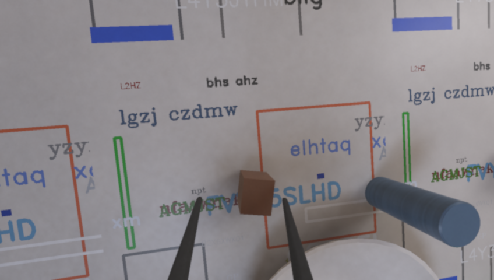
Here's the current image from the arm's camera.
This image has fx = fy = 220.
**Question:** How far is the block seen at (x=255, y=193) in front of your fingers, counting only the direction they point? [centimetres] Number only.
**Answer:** 1.0

